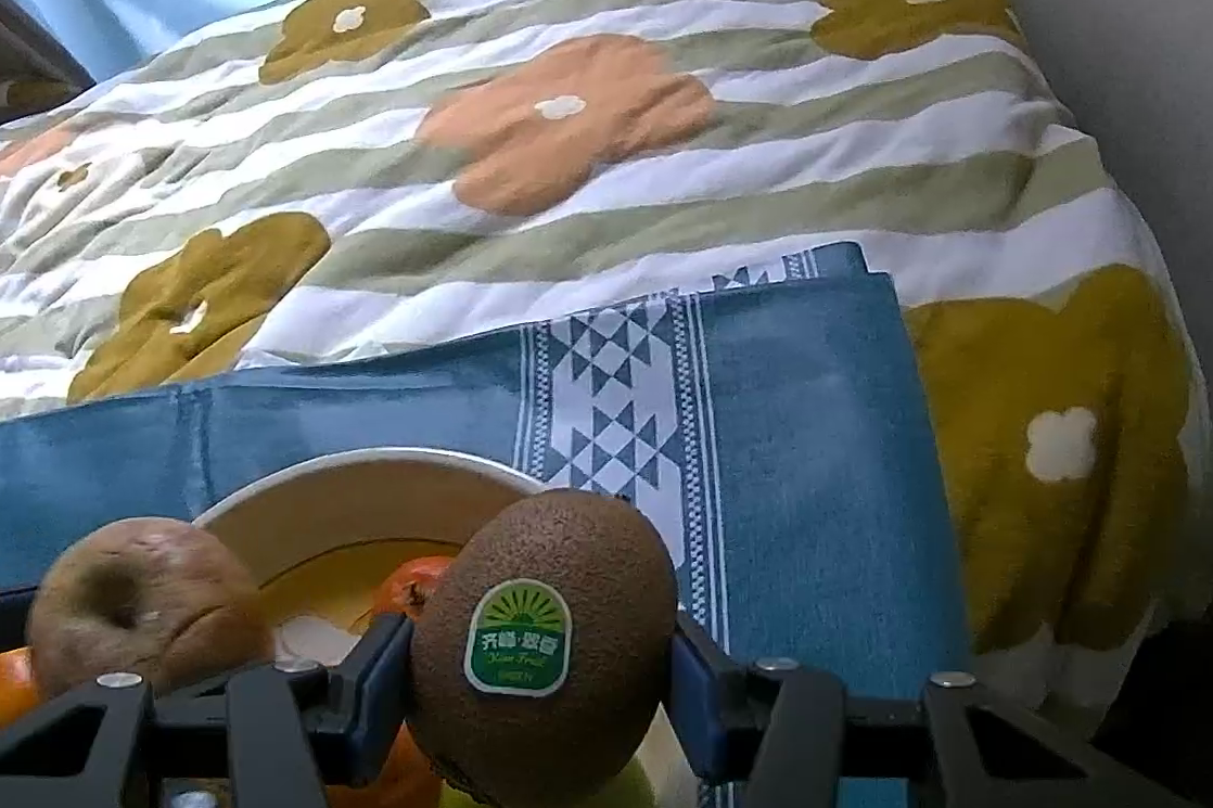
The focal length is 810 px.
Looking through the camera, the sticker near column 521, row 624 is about 12.3 cm away.
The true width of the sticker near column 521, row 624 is 1.6 cm.
